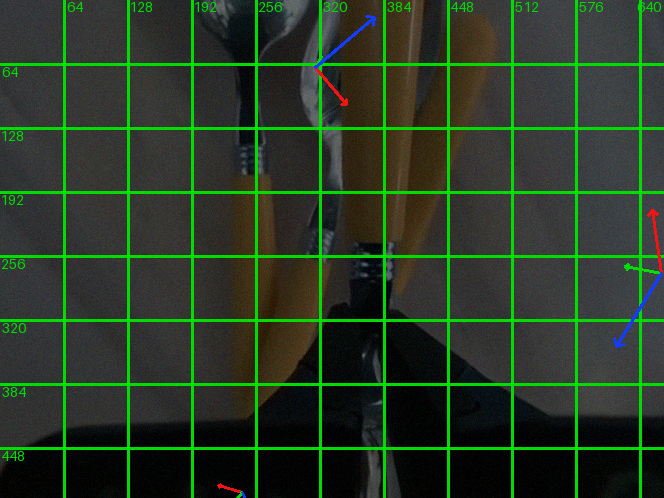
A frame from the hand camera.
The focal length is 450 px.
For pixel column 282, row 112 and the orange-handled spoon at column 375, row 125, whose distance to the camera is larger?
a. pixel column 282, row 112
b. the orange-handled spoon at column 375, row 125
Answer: a
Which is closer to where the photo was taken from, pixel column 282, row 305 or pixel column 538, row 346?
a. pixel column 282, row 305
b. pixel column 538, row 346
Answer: a
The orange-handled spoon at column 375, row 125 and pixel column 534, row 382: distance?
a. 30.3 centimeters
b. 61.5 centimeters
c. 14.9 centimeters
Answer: c
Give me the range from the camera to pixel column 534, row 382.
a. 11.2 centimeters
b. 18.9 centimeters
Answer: b
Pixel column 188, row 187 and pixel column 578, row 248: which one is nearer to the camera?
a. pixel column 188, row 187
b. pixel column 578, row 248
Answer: a
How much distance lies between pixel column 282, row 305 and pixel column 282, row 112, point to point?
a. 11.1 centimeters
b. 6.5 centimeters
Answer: b
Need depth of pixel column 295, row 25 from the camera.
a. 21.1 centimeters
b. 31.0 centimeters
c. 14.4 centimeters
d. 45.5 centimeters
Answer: c
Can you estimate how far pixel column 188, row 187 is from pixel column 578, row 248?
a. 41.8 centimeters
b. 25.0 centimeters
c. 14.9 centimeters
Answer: c
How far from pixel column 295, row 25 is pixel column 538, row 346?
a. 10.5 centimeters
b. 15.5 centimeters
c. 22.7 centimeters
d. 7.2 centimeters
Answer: b
